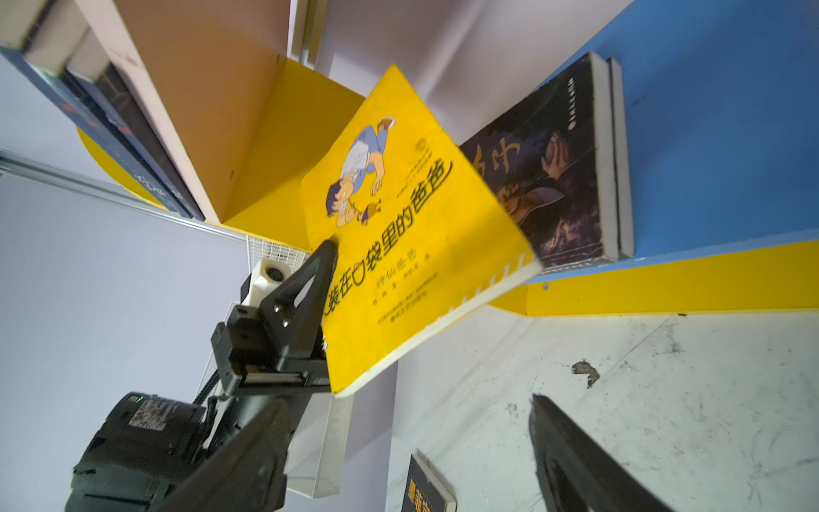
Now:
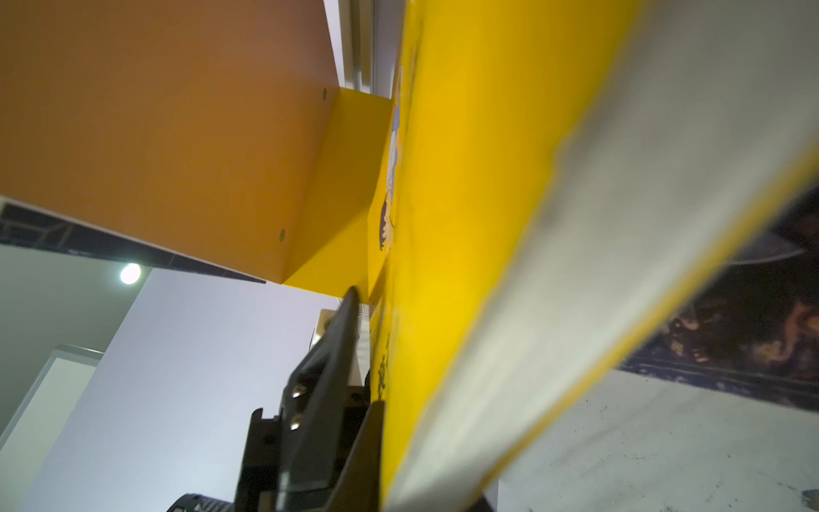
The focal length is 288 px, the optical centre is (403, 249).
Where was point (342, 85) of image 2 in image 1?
[288, 55]
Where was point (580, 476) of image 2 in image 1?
[456, 407]
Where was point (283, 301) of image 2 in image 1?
[169, 278]
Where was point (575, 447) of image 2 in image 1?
[454, 387]
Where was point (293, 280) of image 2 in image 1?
[234, 221]
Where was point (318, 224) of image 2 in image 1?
[261, 174]
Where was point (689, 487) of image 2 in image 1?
[521, 386]
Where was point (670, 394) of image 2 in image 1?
[514, 330]
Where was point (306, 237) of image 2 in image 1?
[248, 184]
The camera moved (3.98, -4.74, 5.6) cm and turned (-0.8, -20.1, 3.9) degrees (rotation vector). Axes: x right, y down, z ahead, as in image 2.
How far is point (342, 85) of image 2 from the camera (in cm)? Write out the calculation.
In image 1: (288, 55)
Lens distortion: small, but non-square pixels can throw off triangulation
Depth by eye ≈ 31.7 cm
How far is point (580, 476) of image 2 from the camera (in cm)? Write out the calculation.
In image 1: (456, 407)
Lens distortion: small, but non-square pixels can throw off triangulation
Depth by eye ≈ 38.9 cm
